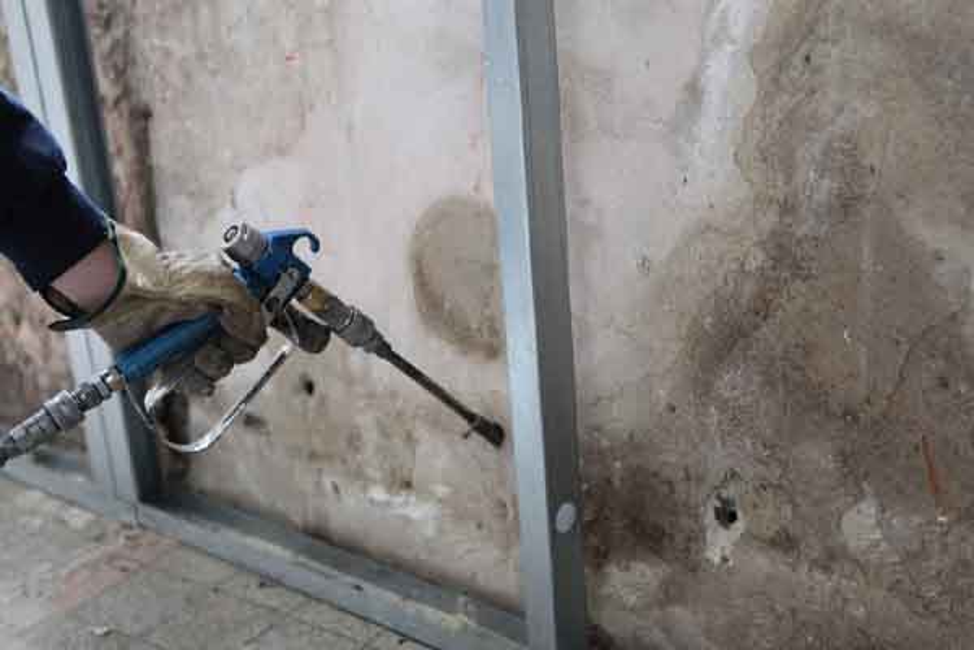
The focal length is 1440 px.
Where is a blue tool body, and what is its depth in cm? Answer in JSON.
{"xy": [210, 322], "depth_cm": 121.4}
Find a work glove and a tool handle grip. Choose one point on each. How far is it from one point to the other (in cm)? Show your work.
Work glove: pixel (172, 303), depth ≈ 119.7 cm
Tool handle grip: pixel (166, 346), depth ≈ 119.2 cm
Difference in the image plane ≈ 3.6 cm
Depth difference = 119.7 - 119.2 = 0.5 cm
Distance = √(difference in the image plane² + depth difference²) = √(3.6² + 0.5²) = 3.6 cm
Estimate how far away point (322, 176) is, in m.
1.45
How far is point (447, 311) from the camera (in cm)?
139.9
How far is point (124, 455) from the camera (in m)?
1.71
